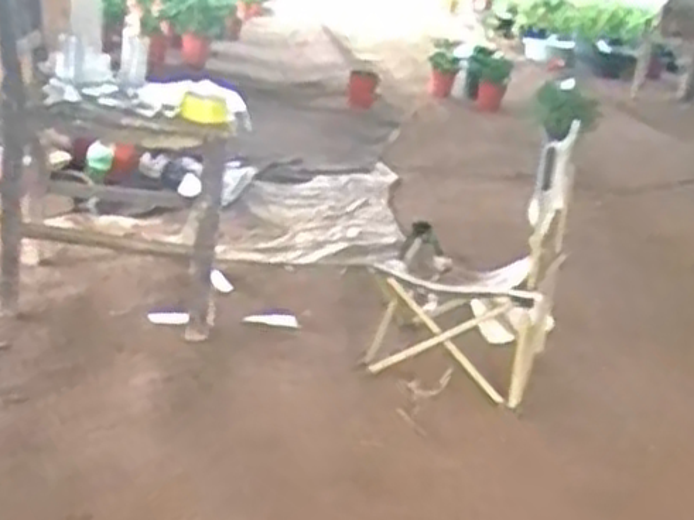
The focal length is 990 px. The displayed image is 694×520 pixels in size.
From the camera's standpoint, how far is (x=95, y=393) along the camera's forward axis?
5.535ft

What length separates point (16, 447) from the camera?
1529 mm

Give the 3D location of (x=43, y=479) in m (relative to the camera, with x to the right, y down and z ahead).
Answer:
(-0.447, 0.324, 1.439)

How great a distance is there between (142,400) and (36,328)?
32.9 cm

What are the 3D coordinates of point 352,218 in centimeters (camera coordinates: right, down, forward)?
(1.5, -11.4, 269.5)

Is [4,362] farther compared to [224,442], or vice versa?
[4,362]

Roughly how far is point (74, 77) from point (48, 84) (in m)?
0.092

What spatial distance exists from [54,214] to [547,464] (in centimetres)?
131.7

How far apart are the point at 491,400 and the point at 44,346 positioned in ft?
2.707

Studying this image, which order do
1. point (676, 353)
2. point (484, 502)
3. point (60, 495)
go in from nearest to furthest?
point (60, 495) → point (484, 502) → point (676, 353)

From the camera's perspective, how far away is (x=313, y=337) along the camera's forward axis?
200.6cm

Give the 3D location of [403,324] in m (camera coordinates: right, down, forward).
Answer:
(0.117, 0.133, 2.044)

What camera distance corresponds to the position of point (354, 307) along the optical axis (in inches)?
80.70

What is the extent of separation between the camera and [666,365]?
7.341 ft

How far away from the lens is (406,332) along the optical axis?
2052 mm

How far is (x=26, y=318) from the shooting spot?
1.866m

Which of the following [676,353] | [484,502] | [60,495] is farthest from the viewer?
[676,353]

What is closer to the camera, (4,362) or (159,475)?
(159,475)

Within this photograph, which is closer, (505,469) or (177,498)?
(177,498)

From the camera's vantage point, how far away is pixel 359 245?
8.195 feet

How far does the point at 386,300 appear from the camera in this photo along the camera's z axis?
1935 mm

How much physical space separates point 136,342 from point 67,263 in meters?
0.425

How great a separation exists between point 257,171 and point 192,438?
4.921ft
